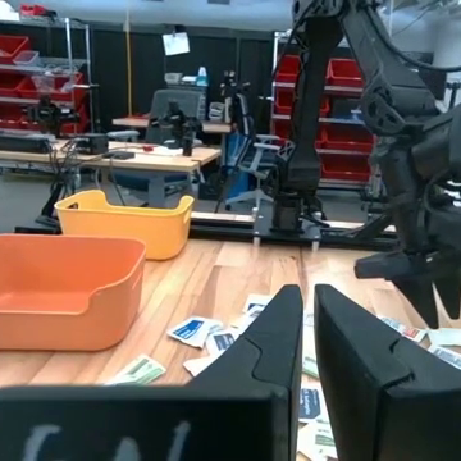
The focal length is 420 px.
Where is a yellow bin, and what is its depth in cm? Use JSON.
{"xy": [91, 217], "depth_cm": 62.5}
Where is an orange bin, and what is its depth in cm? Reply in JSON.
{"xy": [19, 292], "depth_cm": 50.9}
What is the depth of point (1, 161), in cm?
209.3
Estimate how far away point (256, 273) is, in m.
0.63
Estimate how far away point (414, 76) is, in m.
0.49
